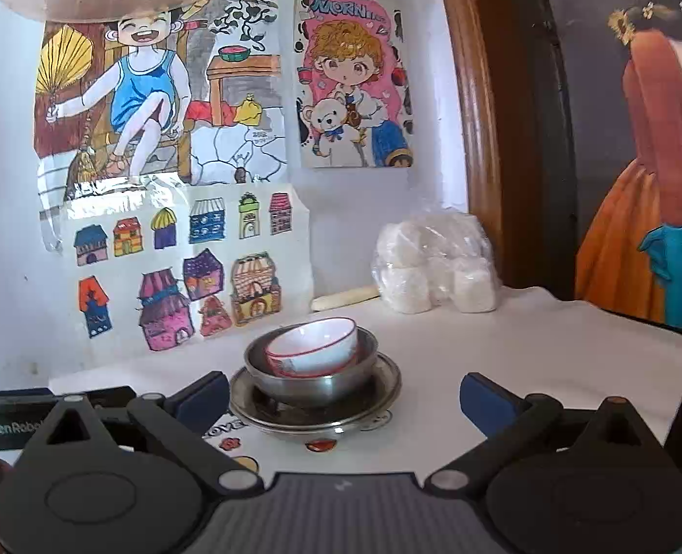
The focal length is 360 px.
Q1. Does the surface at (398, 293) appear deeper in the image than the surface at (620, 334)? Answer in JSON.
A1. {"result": true}

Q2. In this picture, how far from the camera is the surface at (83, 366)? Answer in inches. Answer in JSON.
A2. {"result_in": 16}

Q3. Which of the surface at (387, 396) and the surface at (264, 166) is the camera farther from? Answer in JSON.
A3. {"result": "surface at (264, 166)"}

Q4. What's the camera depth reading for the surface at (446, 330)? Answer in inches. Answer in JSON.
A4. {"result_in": 19}

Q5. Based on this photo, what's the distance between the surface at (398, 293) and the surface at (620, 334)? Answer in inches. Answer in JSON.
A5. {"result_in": 14}

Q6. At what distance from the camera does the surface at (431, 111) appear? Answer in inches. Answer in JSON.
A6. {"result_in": 28}

